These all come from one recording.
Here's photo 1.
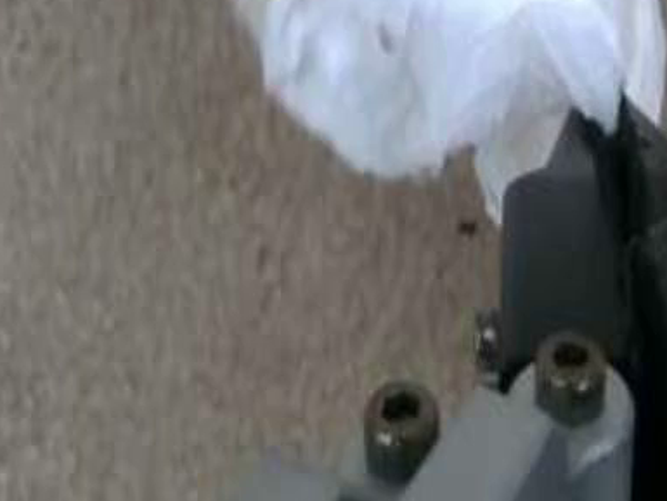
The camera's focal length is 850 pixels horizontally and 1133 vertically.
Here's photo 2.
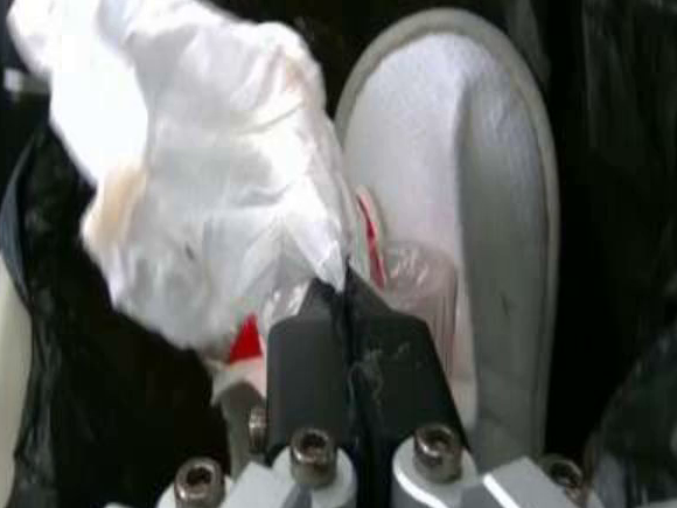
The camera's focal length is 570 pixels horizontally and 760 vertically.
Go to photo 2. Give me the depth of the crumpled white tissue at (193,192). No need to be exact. 14 cm.
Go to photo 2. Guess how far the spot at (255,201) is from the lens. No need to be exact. 14 cm.
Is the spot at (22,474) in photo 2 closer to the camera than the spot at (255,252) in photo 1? No.
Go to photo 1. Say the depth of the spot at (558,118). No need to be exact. 13 cm.
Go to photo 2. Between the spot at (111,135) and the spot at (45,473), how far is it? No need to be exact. 13 cm.
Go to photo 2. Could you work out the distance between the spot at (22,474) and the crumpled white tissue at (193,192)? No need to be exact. 14 cm.
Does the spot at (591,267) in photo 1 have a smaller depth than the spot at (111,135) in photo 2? Yes.
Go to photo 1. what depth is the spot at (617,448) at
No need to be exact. 8 cm.
